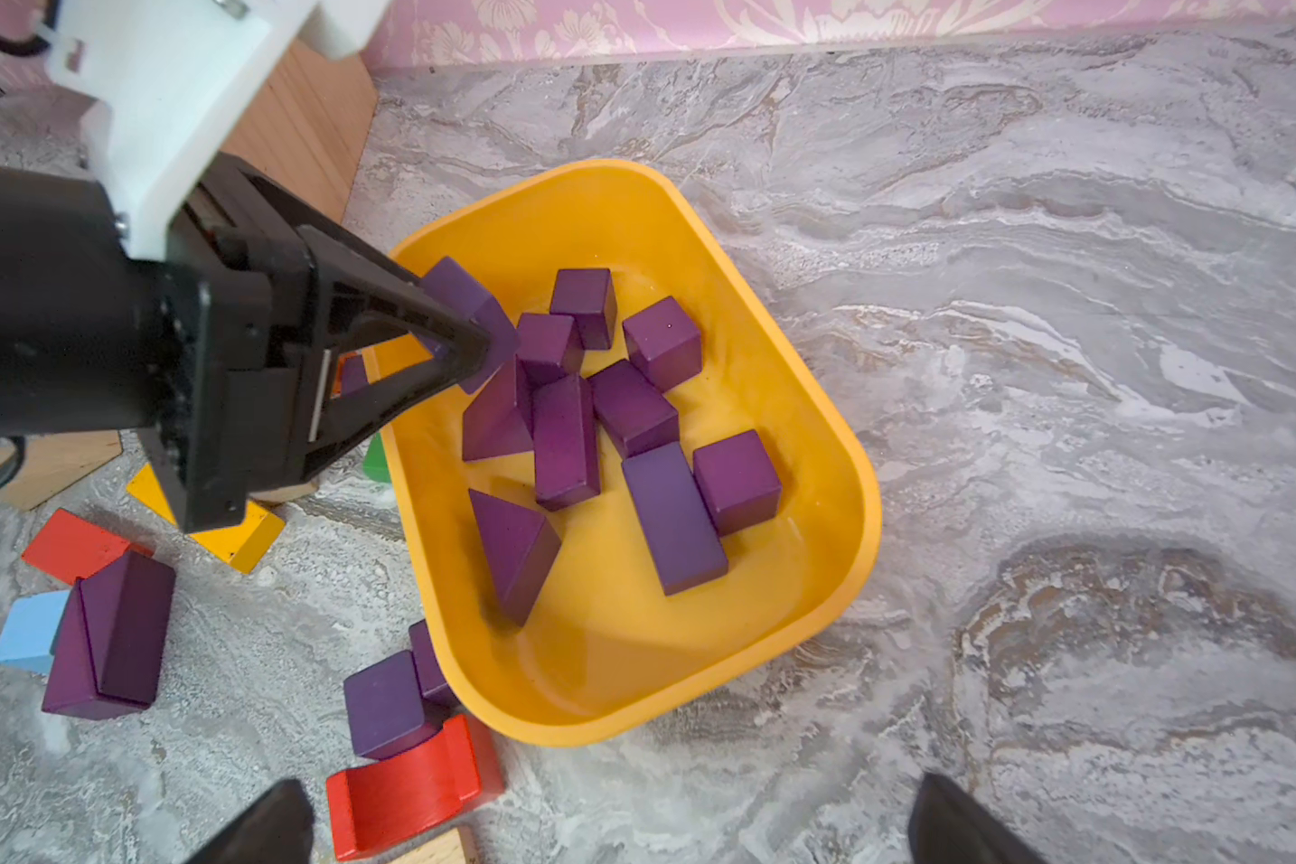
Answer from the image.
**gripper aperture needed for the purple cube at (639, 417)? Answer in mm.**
It's about 32 mm across.

